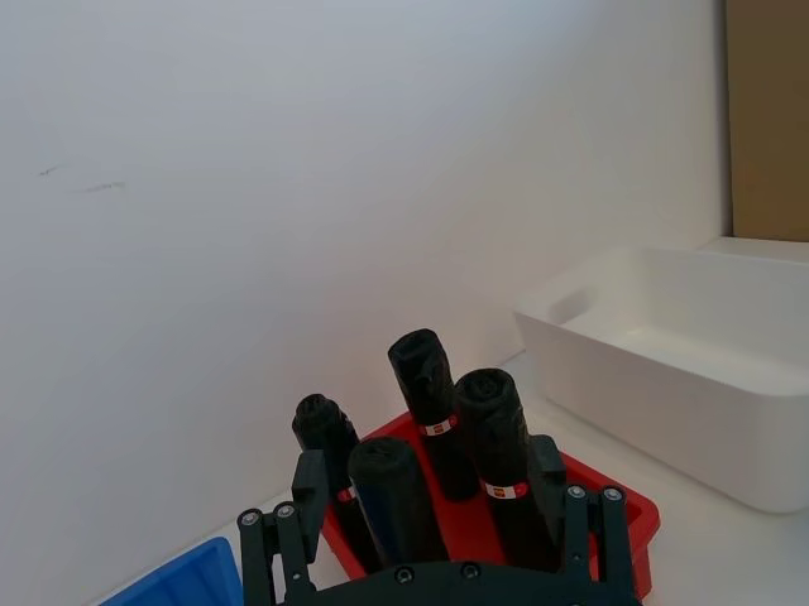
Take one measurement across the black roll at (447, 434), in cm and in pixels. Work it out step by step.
True size ≈ 15.9 cm
Endpoints: (408, 333), (471, 496)
Apparent size = √((471 − 408)² + (496 − 333)²) = 175 px
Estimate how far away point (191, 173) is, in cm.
44.4
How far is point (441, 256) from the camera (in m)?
0.585
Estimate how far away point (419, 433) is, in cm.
42.5
